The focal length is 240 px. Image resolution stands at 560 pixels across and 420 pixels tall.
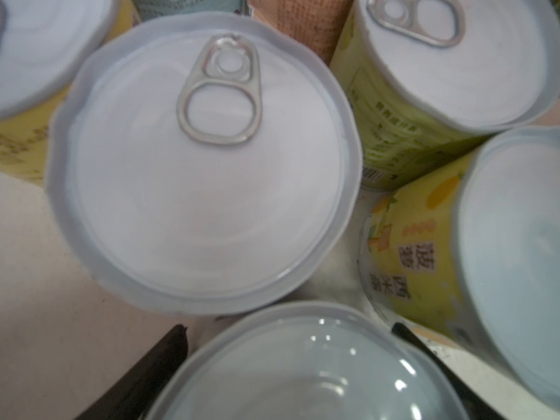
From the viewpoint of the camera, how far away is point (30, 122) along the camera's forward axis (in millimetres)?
61

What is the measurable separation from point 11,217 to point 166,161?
0.104 meters

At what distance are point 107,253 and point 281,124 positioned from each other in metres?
0.051

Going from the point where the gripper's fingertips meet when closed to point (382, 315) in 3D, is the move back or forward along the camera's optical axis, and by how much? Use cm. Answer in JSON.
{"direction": "forward", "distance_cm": 2.0}

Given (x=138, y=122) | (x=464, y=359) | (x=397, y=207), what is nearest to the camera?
(x=138, y=122)

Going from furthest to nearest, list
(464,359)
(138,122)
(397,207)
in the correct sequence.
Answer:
(464,359), (397,207), (138,122)

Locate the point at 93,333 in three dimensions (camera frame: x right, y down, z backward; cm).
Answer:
(-7.8, 4.8, -10.1)

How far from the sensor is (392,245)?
0.088m

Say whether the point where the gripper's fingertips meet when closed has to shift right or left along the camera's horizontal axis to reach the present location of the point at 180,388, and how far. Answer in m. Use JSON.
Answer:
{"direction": "left", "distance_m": 0.023}

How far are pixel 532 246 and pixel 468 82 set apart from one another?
0.163ft

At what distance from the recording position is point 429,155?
0.287 ft

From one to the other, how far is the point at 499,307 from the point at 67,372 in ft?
0.499

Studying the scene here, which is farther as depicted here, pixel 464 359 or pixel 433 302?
pixel 464 359

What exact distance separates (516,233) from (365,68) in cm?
6.3

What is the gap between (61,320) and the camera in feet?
0.332

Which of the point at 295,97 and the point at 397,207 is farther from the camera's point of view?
the point at 397,207

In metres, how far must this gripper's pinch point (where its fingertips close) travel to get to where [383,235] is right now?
0.057

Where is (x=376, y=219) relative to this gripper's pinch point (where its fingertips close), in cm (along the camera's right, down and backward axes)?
(4.4, -4.5, -1.4)

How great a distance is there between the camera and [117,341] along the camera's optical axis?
0.334 feet

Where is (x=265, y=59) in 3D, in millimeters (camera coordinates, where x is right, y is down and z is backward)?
(-4, -40, -67)

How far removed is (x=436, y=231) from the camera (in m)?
0.067

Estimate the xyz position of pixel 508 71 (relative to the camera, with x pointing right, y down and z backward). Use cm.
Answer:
(7.6, -4.3, -7.6)

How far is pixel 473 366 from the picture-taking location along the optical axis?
0.378 ft

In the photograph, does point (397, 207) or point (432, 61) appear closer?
point (432, 61)

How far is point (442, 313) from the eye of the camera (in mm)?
68

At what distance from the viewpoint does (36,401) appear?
0.095 m
